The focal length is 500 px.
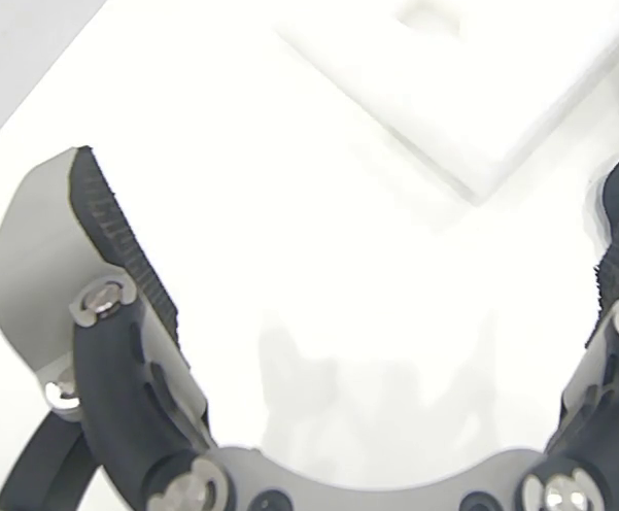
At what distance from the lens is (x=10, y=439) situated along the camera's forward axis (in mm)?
276

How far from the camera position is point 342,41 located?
11.83 inches

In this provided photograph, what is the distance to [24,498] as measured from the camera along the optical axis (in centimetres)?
8.7

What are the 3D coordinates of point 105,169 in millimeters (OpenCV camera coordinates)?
(-124, -53, 315)

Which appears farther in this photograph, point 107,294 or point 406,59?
point 406,59

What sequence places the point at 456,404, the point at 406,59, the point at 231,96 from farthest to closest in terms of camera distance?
1. the point at 231,96
2. the point at 406,59
3. the point at 456,404

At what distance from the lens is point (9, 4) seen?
45.78 inches

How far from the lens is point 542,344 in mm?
275

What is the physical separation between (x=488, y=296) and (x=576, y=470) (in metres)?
0.23

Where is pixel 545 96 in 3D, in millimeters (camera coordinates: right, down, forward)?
(145, -96, 277)

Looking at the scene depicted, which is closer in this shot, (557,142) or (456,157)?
(456,157)

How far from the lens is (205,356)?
281 millimetres

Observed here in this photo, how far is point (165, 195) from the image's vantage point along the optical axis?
30.8cm

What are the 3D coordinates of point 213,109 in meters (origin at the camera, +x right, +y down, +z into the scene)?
(-0.063, -0.095, 0.324)

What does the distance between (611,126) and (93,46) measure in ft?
1.21

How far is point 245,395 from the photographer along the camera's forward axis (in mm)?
275

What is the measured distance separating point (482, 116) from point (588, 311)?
131 mm

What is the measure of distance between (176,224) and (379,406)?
15.3cm

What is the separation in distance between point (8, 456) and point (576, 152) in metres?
0.37

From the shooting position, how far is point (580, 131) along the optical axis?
313 mm

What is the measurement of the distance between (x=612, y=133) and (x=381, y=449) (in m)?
0.26

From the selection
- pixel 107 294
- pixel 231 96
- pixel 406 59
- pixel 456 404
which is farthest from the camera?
pixel 231 96

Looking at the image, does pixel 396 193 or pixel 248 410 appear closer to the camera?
pixel 248 410
